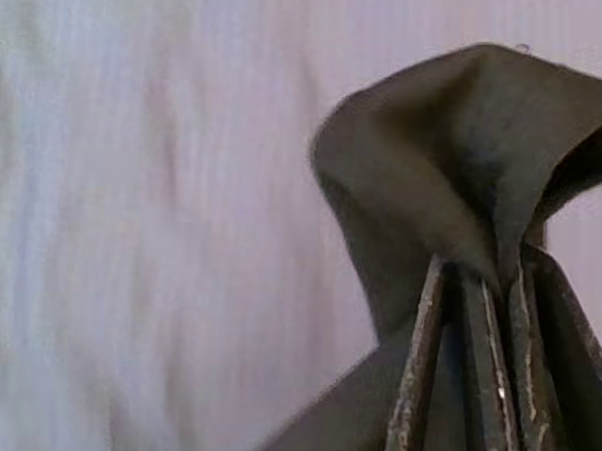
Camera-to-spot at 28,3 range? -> 13.5 inches
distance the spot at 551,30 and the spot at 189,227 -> 7.2 inches
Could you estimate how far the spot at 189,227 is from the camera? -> 12.3 inches
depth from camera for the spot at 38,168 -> 12.7 inches
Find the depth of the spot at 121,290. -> 12.1 inches
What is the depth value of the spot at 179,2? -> 13.3 inches
